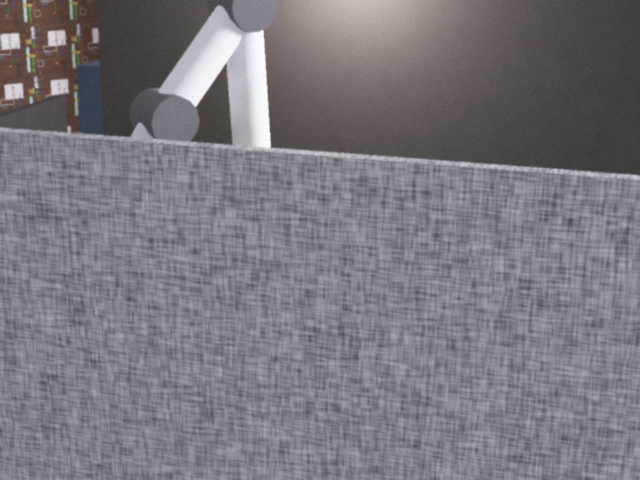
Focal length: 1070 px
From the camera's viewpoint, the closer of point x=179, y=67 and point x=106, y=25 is point x=179, y=67.
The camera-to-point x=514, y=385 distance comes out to 118 cm.
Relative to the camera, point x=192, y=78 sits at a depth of 156 cm.
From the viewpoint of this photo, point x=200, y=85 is 157 cm away.
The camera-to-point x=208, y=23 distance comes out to 159 cm.
